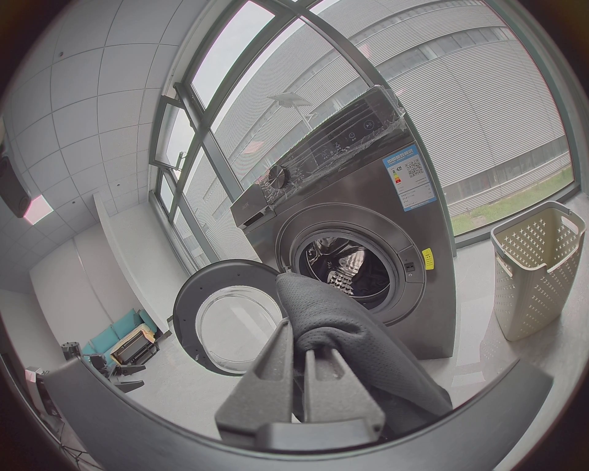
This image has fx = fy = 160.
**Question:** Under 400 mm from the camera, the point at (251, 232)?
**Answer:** No

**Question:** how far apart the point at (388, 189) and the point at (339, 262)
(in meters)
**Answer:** 0.542 m

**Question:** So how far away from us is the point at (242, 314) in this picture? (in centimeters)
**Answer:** 46.8 cm

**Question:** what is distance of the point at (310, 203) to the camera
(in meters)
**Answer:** 0.383 m

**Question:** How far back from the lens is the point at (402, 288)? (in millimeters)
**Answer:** 348 mm

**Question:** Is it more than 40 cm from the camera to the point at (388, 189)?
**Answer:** No

